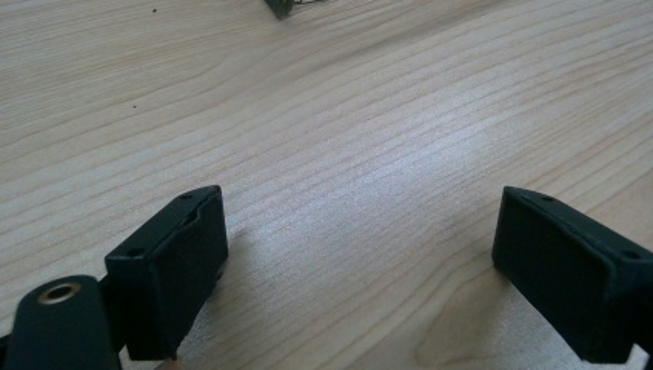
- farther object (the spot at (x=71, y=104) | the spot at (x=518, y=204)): spot at (x=71, y=104)
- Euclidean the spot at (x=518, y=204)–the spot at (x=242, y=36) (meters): 0.129
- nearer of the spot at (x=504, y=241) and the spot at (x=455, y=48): spot at (x=504, y=241)
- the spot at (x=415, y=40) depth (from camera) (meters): 0.147
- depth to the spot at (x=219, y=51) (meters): 0.144
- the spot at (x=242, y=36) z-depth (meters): 0.148
